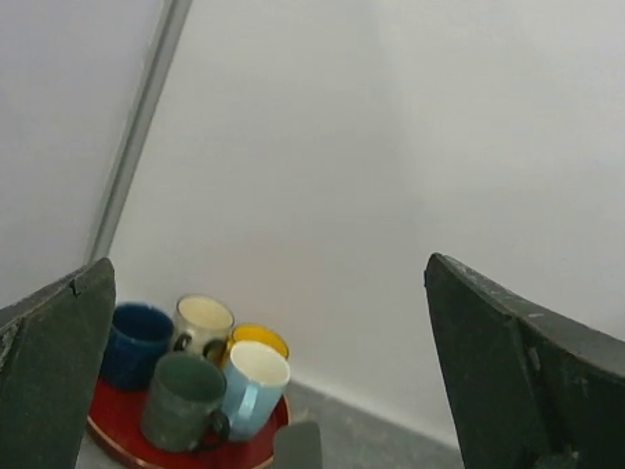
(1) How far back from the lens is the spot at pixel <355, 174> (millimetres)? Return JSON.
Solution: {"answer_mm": 822}
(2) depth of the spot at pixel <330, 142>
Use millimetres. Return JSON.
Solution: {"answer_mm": 808}
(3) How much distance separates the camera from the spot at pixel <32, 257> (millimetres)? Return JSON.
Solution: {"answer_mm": 640}
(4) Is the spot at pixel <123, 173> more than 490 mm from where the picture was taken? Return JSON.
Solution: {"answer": true}
